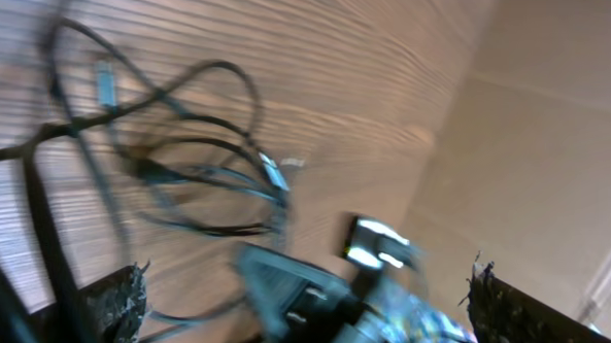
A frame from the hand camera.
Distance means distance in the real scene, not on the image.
The segment joining pixel (453, 66) and pixel (551, 306) has a length of 58.3cm.
The distance from the camera to pixel (453, 66) is 72.7cm.
Of pixel (371, 25) and pixel (105, 109), the one with the larger depth is pixel (371, 25).
Between pixel (221, 155) and pixel (551, 306), the object deeper in the scene is pixel (551, 306).
Of pixel (106, 143) and pixel (463, 228), the one with the larger depth is pixel (463, 228).
Pixel (221, 155) and pixel (106, 143) are 10.4cm apart.
The straight-line distance between pixel (463, 228) and pixel (105, 109) is 83.2cm.
